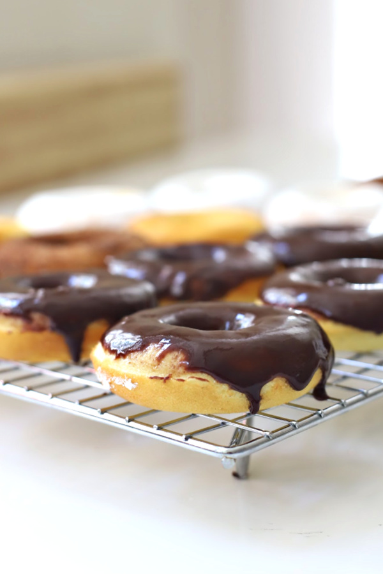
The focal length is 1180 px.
Which lies at a shorter distance from the camera: the point at (21, 347) or the cake donut at (214, 357)?
Of the point at (21, 347) and the cake donut at (214, 357), the one in front from the camera's view is the cake donut at (214, 357).
Quick one: the point at (360, 215) or the point at (188, 412), which is farther out from the camera?
Of the point at (188, 412) and the point at (360, 215), the more remote from the camera is the point at (360, 215).
Now determine: the point at (257, 462) or the white glazed donut at (80, 208), which is farther from the camera?
Of the two, the point at (257, 462) and the white glazed donut at (80, 208), the farther is the white glazed donut at (80, 208).
